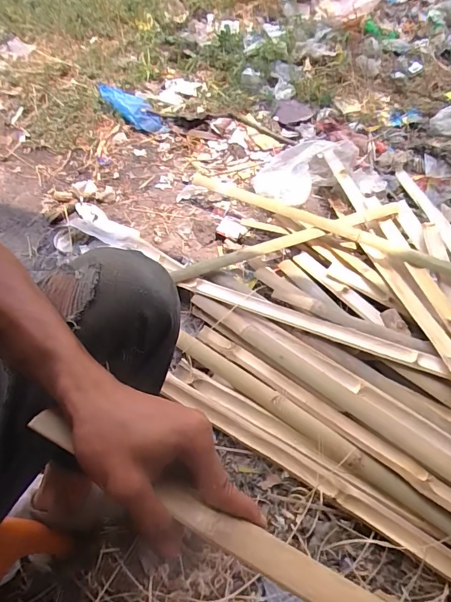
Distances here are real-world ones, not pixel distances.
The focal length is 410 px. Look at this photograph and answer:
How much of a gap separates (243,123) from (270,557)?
4.361 ft

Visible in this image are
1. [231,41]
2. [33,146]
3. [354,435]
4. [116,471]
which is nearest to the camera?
[116,471]

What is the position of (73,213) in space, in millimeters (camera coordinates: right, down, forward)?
(-395, -229, 1077)

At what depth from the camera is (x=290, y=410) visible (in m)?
0.763

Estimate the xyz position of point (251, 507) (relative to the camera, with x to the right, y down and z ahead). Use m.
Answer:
(0.018, 0.147, 0.288)

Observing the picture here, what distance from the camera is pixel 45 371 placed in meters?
0.312

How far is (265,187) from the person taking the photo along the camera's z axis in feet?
3.836

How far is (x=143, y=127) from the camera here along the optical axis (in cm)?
131.0

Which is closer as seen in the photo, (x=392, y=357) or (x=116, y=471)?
(x=116, y=471)

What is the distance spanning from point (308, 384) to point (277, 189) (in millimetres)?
599

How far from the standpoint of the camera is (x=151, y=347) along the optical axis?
0.422 meters

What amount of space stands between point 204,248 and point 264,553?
0.863m

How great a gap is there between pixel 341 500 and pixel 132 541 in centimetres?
35.6

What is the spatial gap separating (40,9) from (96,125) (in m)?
0.747

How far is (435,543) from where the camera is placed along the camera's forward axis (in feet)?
2.081

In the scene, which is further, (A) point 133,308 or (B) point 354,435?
(B) point 354,435

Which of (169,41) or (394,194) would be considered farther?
(169,41)

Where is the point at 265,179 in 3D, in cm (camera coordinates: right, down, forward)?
(11.7, -34.9, 118.3)

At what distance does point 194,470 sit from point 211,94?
55.42 inches

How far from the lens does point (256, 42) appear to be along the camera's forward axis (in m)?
1.546

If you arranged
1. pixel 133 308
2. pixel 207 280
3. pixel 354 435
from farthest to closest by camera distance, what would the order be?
pixel 207 280 → pixel 354 435 → pixel 133 308

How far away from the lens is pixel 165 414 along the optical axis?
0.953 feet

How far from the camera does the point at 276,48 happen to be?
4.988 feet
